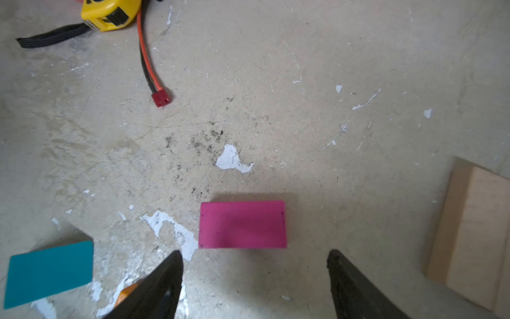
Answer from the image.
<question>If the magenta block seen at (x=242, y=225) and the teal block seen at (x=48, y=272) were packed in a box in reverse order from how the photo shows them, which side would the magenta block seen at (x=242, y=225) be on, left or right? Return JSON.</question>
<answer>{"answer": "left"}</answer>
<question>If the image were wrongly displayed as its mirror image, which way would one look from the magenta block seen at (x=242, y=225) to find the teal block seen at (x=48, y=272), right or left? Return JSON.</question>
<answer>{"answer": "right"}</answer>
